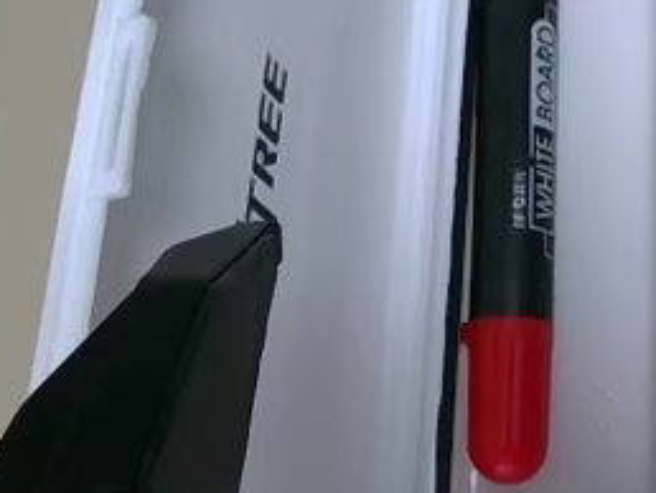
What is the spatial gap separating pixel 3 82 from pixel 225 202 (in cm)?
15.1

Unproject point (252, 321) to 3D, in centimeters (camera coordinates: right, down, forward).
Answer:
(-0.8, 0.8, 11.3)

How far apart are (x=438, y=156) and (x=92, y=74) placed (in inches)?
3.47

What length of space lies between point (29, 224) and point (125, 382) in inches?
7.97

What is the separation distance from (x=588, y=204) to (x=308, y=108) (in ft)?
0.212

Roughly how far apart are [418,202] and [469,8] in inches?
1.96

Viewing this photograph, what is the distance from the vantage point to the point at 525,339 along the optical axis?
0.202 m

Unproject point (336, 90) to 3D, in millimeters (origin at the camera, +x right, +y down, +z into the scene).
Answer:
(2, -32, 205)

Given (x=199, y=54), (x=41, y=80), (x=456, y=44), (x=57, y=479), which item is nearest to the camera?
(x=57, y=479)

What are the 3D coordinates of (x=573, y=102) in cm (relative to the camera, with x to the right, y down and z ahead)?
(5.5, -3.3, 22.2)

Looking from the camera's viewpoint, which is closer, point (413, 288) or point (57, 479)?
point (57, 479)

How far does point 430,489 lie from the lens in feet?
0.666

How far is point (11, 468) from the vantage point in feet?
0.273

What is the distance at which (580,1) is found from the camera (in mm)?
229

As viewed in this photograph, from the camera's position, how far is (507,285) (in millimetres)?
205

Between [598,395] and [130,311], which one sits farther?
[598,395]

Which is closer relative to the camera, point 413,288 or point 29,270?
point 413,288

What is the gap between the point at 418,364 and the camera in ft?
0.688

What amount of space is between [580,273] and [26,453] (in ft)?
0.486

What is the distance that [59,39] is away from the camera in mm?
300

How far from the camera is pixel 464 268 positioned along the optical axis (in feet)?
0.709

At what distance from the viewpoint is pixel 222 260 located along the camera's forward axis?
0.349 feet

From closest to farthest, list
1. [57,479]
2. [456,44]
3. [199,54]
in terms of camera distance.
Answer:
[57,479] → [199,54] → [456,44]
